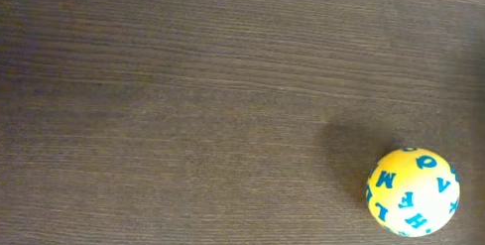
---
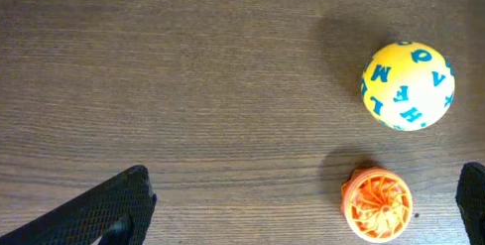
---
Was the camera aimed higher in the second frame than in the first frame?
no

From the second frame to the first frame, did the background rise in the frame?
no

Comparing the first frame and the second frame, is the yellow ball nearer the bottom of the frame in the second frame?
no

